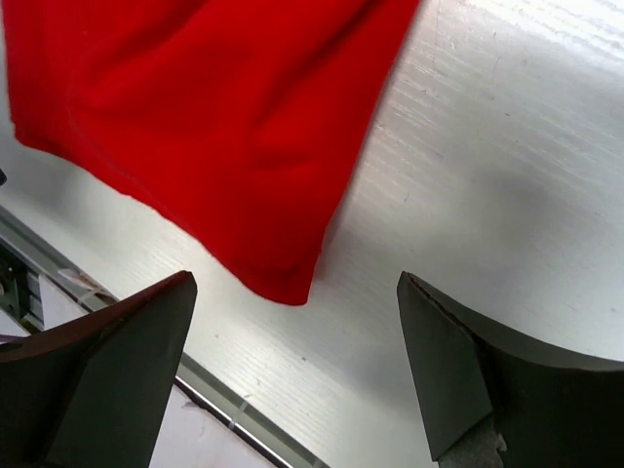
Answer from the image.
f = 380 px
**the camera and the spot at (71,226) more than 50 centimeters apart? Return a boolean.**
false

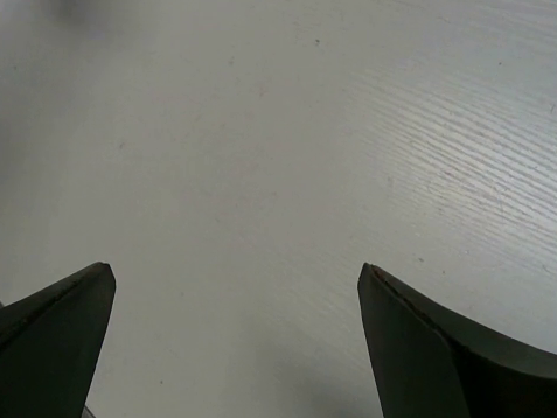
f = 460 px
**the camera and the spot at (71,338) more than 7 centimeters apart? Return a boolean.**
true

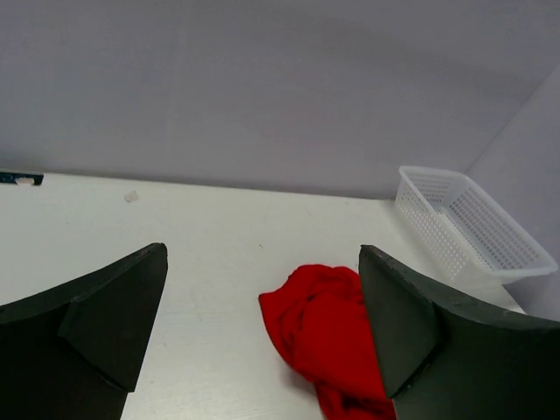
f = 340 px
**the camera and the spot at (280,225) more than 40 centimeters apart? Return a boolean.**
true

